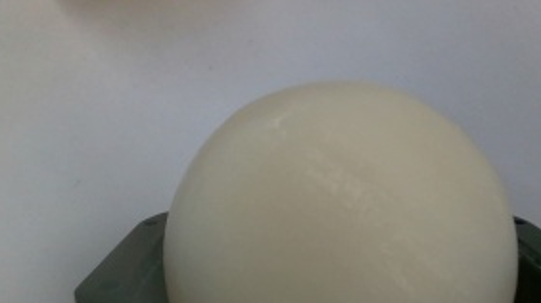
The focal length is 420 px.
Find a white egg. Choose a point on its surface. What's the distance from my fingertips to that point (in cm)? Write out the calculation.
Where the fingertips would meet: pixel (325, 235), depth ≈ 11.2 cm
White egg: pixel (340, 246), depth ≈ 6.5 cm
Forward = object depth - fingertip depth = 6.5 - 11.2 = -4.7 cm
Right of the fingertips ≈ -0.1 cm
Down from the fingertips ≈ -0.1 cm
Straight-line distance = √(forward² + right² + down²) = √((-4.7)² + (-0.1)² + (-0.1)²) = 4.7 cm
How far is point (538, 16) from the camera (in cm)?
16.1
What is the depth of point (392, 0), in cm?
16.4
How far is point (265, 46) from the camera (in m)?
0.163
